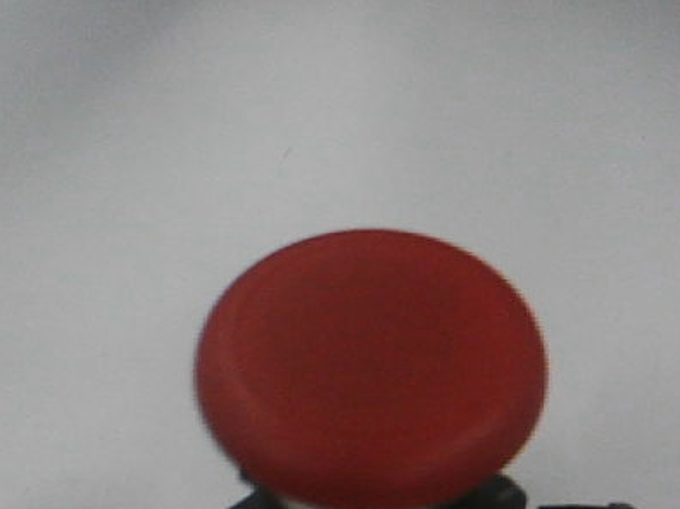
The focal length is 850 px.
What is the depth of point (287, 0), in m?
0.290
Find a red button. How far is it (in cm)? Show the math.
Pixel: (370, 363)
Opposite edges: (197, 370), (546, 370)
Apparent span = 546 - 197 = 349 px
Physical span ≈ 3.6 cm
Depth = focal length · physical span / apparent span = 850 · 3.6 / 349 = 8.8 cm
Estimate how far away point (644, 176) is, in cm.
22.5
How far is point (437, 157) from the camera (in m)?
0.229
